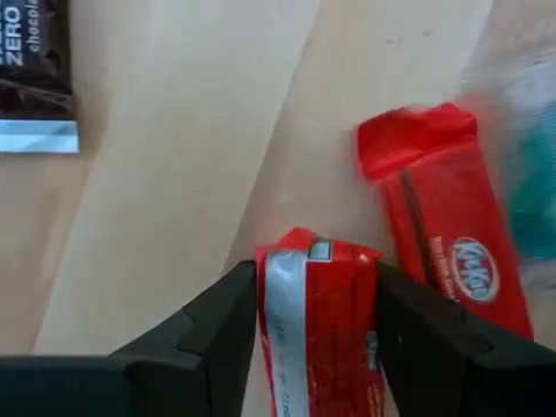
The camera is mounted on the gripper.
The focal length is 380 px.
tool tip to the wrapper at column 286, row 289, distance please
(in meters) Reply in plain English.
Straight-line range from the fingertips to the wrapper at column 286, row 289: 0.021 m.
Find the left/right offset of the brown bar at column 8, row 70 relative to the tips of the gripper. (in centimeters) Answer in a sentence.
Relative to the jaws, the side-to-side position of the brown bar at column 8, row 70 is 7.6 cm left.
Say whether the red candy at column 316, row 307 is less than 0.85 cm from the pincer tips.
no
